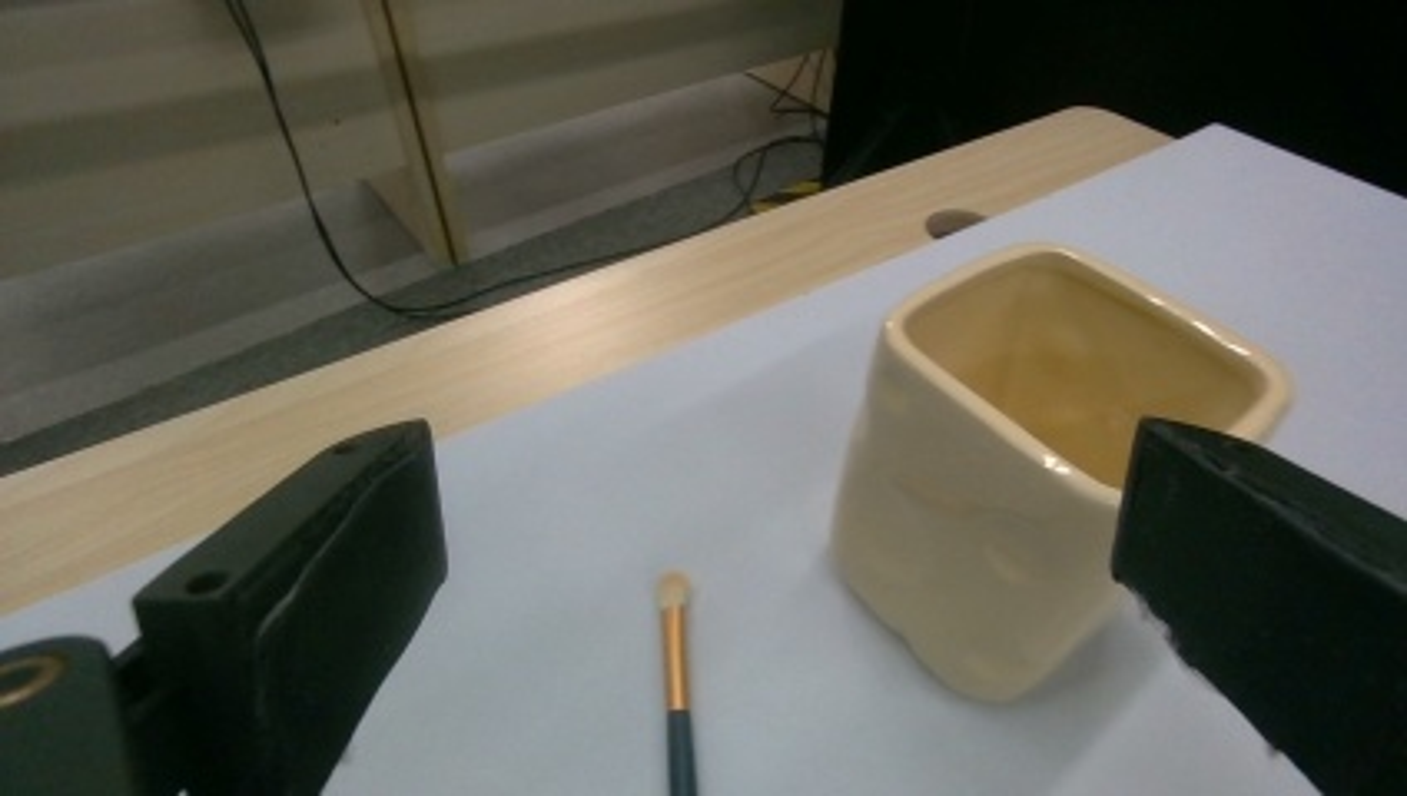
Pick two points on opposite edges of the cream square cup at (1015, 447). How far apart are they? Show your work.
Physical size ~ 12.7 cm
Edge pixels: (874, 612), (1150, 290)
Apparent size = sqrt((1150 - 874)**2 + (612 - 290)**2) = 424 px
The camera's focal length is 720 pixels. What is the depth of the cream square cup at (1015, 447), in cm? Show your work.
Distance = focal length * physical size / apparent size = 720 * 12.7 / 424 = 21.6 cm
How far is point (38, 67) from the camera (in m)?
0.911
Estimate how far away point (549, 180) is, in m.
1.682
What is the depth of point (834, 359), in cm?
34.1
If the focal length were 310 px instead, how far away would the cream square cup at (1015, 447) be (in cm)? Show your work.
Distance = focal length * physical size / apparent size = 310 * 12.7 / 424 = 9.3 cm
